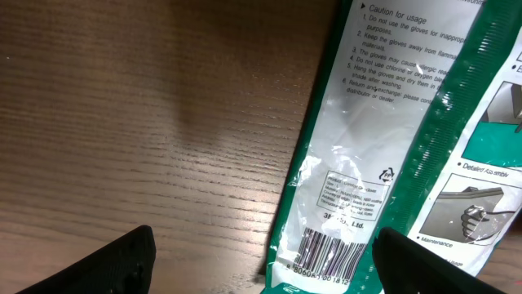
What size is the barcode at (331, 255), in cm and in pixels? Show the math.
Real span ≈ 3.4 cm
Edge pixels: (299, 247), (357, 263)
Apparent span = √((357 − 299)² + (263 − 247)²) = 60 px
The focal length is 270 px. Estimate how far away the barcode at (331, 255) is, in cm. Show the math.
Depth = focal length × real span ÷ apparent span = 270 × 3.4 ÷ 60 = 15.3 cm
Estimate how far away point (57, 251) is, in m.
0.162
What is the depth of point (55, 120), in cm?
13.4
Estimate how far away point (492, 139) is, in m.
0.126
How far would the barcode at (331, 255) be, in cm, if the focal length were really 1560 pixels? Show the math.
Depth = focal length × real span ÷ apparent span = 1560 × 3.4 ÷ 60 = 88.4 cm
